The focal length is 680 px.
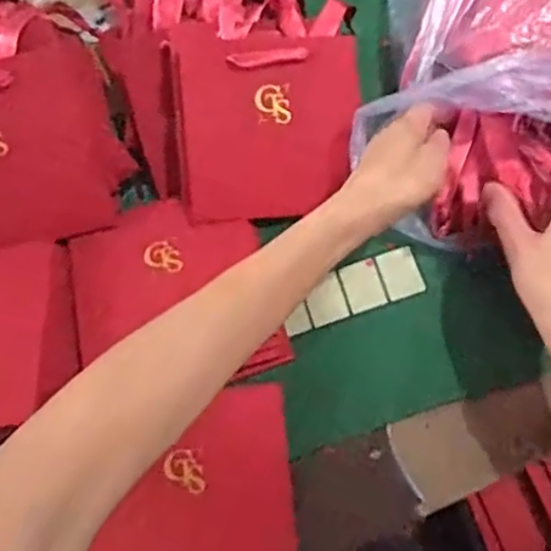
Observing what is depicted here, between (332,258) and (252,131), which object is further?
(252,131)

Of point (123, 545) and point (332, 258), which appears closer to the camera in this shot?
point (332, 258)

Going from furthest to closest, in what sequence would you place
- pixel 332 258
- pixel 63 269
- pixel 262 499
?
1. pixel 63 269
2. pixel 262 499
3. pixel 332 258

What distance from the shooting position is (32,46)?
500mm

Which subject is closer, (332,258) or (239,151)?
(332,258)

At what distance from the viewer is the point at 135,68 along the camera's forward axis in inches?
22.97

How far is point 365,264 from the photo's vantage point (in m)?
0.533

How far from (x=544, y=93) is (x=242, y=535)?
37.6cm

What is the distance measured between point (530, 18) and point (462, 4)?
0.056 m

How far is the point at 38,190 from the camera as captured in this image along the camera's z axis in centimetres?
53.2

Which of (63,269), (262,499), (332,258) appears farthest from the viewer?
(63,269)

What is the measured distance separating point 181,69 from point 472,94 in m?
0.223

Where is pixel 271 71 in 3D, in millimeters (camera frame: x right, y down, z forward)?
(-2, -163, 527)

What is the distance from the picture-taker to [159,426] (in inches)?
14.22

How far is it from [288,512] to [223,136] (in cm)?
27.8

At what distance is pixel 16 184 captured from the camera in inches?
20.78

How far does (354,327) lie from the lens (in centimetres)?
52.5

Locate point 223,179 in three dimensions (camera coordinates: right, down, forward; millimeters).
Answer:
(-40, -77, 533)

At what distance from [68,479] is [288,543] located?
0.679 feet

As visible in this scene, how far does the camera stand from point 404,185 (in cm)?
42.5

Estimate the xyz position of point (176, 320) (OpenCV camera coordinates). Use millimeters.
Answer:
(-50, 22, 367)

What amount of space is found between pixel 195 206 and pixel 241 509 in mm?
221

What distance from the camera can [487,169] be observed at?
49.8 cm
